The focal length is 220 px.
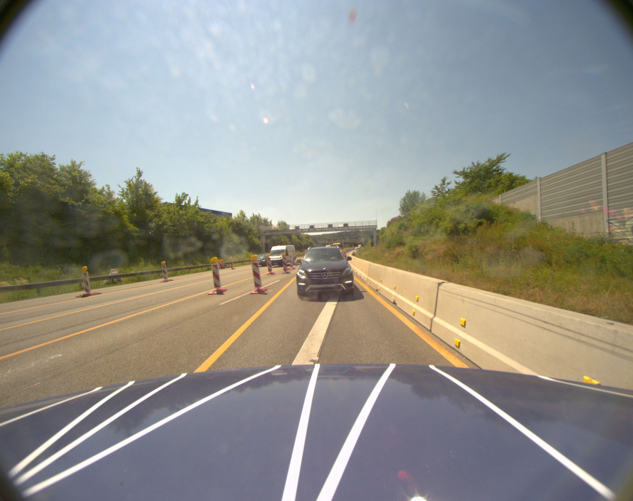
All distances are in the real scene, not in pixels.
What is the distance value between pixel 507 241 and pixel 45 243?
33.3 m

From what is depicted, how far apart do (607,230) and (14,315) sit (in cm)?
2639

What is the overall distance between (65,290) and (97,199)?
40.3 ft

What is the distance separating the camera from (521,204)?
1684 cm

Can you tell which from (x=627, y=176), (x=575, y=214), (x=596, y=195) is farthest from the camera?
(x=575, y=214)

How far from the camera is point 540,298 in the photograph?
20.2 ft

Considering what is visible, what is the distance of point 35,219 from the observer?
18687 mm

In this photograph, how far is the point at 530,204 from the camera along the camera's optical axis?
16.1 meters

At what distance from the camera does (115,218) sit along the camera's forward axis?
74.9 ft

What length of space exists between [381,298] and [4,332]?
1082cm

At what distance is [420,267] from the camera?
12.1 metres

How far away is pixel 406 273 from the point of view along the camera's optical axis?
525 inches

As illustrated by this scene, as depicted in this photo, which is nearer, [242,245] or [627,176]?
[627,176]

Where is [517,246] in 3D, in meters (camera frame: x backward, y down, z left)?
(-11.14, -0.30, -10.03)

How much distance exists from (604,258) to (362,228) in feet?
133

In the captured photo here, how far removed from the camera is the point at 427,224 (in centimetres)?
1996

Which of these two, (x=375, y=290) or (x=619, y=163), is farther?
(x=619, y=163)

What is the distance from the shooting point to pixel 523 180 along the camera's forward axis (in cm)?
2467

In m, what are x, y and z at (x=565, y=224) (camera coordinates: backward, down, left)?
(-13.37, -1.69, -14.93)

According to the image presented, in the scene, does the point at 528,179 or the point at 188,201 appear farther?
the point at 188,201

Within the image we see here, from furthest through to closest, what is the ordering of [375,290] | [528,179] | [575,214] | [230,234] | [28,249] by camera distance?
[230,234] → [528,179] → [28,249] → [575,214] → [375,290]

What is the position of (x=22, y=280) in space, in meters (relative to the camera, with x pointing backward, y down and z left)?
(-14.68, 1.82, 19.52)

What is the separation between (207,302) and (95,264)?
62.3 feet
